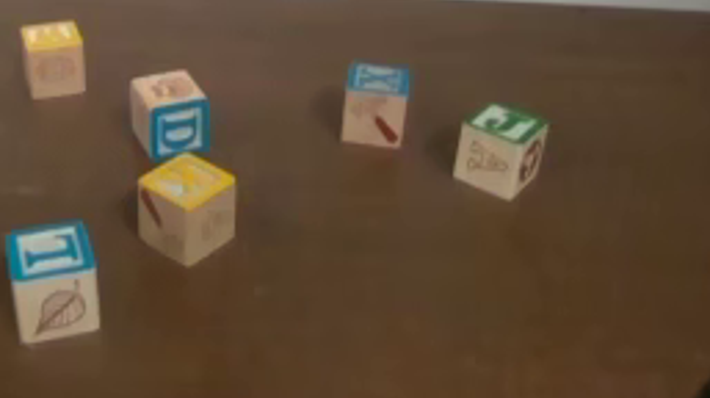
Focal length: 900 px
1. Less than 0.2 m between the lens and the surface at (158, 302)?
No.
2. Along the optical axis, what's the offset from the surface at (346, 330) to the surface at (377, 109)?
0.098 m.
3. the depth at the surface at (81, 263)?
0.320 m.
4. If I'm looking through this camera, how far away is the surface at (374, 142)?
0.460 m.
